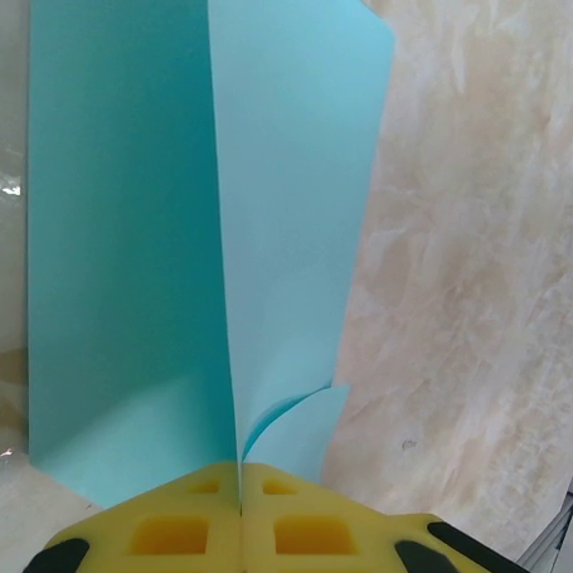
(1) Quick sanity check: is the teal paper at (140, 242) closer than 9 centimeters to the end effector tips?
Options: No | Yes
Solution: Yes
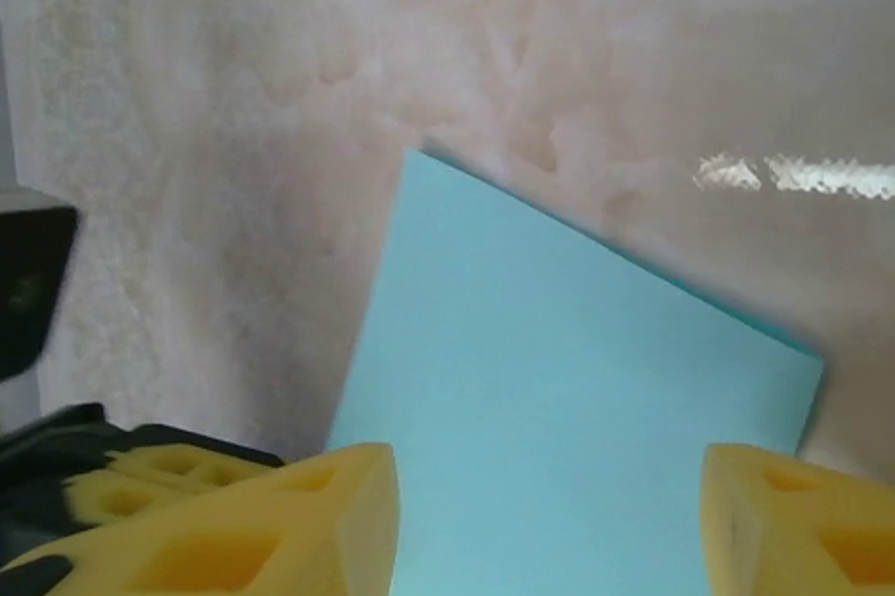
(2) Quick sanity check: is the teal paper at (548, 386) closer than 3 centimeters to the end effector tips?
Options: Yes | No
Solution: No
